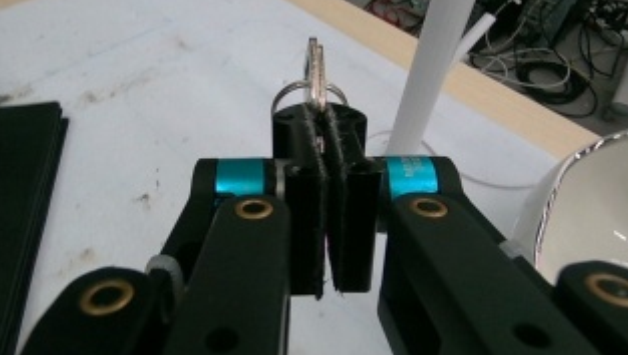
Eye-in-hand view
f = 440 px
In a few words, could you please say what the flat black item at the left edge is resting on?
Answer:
On the white tabletop
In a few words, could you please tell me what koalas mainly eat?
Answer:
Eucalyptus leaves
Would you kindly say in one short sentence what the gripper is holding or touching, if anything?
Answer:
The gripper is holding a silver metal item with a ring, which looks like a key.
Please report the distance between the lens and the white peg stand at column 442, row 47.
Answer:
22.9 cm
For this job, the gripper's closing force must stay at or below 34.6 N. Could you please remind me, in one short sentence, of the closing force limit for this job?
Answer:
The closing force limit is 34.6 N.
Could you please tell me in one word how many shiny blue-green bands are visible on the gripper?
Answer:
Two
